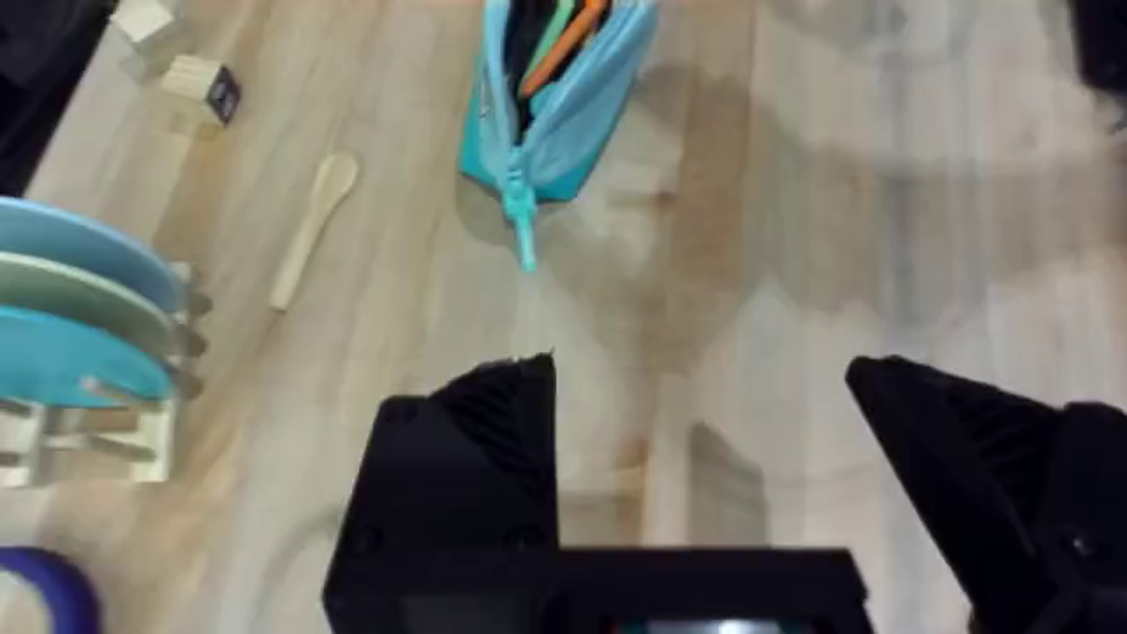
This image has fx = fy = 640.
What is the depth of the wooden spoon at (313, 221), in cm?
41.7
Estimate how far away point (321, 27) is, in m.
0.455
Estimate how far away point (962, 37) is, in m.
0.484
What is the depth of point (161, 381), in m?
0.322
